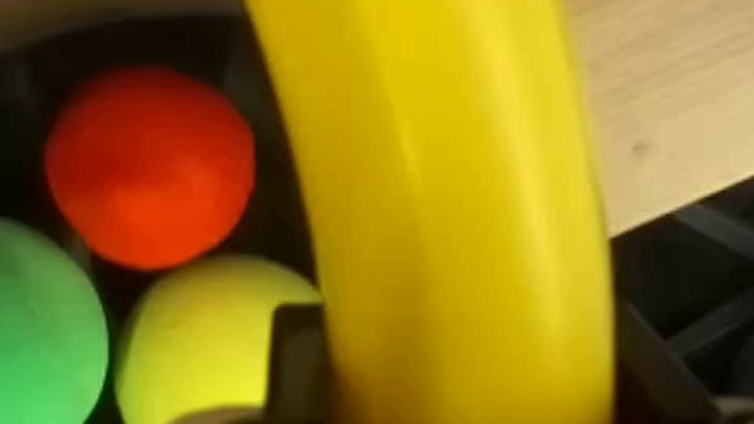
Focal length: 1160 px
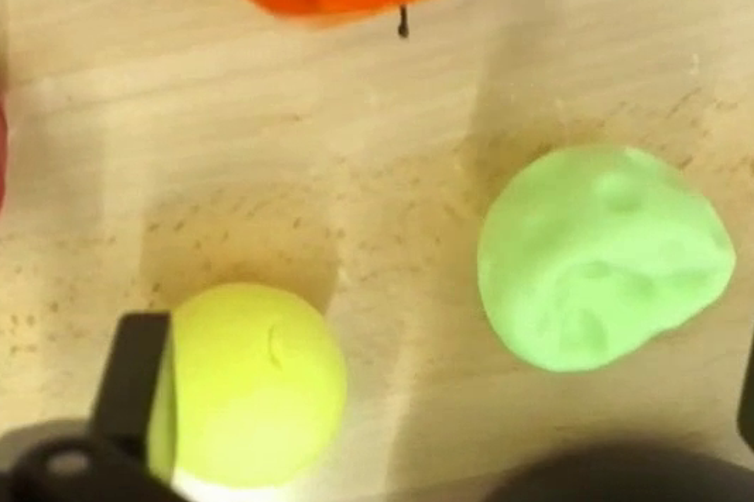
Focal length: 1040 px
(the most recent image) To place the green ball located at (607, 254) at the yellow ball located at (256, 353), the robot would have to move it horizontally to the left in the image.
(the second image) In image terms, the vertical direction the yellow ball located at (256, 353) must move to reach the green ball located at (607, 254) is up.
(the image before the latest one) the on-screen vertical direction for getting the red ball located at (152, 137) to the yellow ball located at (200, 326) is down
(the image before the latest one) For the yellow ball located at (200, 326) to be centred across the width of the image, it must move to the right.
